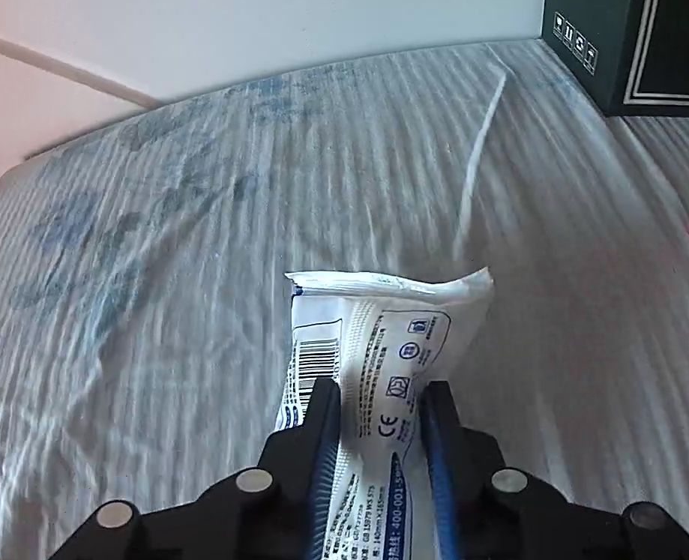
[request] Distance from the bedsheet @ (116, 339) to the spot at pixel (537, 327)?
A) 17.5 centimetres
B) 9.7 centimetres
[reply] A
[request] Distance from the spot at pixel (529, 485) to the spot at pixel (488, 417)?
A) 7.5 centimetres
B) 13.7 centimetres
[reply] A
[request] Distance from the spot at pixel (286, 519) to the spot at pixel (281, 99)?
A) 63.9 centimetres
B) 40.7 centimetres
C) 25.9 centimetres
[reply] C
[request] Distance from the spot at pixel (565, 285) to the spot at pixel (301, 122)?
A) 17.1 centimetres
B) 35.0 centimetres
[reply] A
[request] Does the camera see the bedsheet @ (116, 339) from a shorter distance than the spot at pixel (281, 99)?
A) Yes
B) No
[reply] A
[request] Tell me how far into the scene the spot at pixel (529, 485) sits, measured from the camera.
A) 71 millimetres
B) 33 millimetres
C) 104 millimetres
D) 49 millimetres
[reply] A
